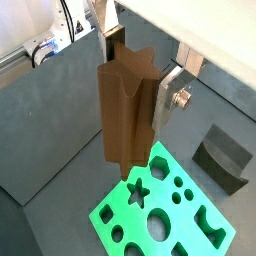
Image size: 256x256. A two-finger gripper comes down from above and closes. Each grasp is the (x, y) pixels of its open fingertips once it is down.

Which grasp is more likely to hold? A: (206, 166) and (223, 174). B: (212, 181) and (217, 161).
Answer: B

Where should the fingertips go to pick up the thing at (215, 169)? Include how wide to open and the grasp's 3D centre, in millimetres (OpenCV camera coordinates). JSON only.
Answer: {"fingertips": [[216, 184], [224, 166]], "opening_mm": 52, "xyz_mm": [253, 91, 409]}

